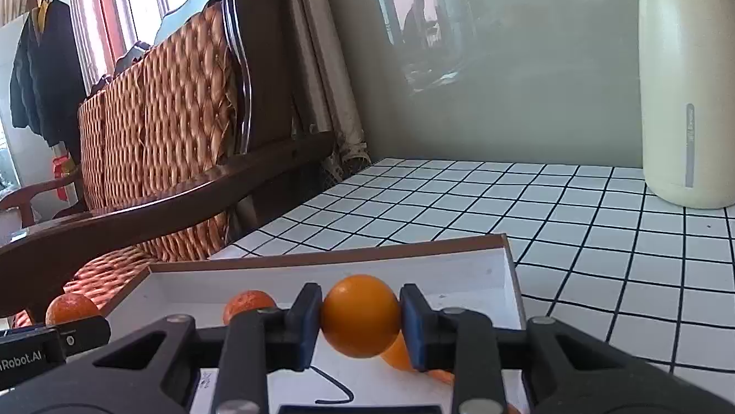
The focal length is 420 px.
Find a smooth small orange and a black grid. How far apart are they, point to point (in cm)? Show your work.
Smooth small orange: pixel (360, 316), depth ≈ 12.3 cm
Black grid: pixel (619, 240), depth ≈ 30.9 cm
Difference in the image plane ≈ 22.6 cm
Depth difference = 30.9 - 12.3 = 18.6 cm
Straight-line distance = √(difference in the image plane² + depth difference²) = √(22.6² + 18.6²) = 29.3 cm
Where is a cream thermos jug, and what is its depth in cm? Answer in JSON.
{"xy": [695, 67], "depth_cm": 26.5}
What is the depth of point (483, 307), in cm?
27.5
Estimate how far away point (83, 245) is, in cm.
40.5
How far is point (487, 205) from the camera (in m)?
0.440
